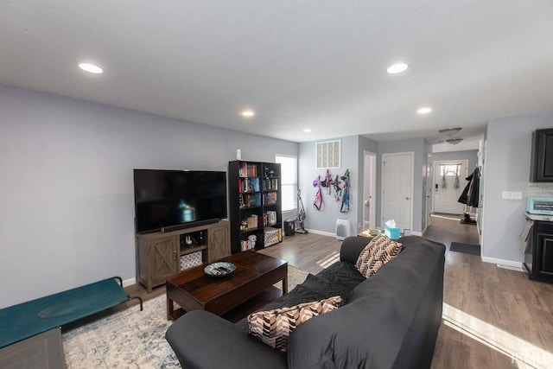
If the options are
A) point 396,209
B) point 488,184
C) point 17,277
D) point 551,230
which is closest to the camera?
point 17,277

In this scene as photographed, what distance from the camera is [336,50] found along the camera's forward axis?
1674 millimetres

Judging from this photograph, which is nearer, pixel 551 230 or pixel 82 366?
pixel 82 366

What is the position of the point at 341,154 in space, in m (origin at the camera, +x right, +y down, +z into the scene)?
(1.50, -0.70, 5.21)

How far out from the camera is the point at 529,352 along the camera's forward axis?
6.12 ft

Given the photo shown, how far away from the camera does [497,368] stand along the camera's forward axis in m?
1.72

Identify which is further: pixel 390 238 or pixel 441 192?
pixel 441 192

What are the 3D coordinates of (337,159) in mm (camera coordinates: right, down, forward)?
(1422, -585, 5281)

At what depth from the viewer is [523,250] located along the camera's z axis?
346 cm

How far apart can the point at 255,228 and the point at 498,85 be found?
4.03m

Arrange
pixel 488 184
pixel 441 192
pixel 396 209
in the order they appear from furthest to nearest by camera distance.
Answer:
pixel 441 192 > pixel 396 209 > pixel 488 184

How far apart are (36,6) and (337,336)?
2204mm

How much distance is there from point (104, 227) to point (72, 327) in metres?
1.11

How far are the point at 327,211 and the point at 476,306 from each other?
3.20 m

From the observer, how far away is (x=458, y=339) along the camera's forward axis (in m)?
2.03

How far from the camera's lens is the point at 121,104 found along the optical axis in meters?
2.91

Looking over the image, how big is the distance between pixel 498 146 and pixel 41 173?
6.24m

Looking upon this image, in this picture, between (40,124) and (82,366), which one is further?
(40,124)

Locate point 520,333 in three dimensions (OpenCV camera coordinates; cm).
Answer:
(225, 137, 208)

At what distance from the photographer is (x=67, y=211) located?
8.67 feet

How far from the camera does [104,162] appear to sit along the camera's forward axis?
2898mm

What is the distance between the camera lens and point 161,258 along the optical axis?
297 centimetres

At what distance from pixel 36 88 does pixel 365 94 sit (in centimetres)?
353
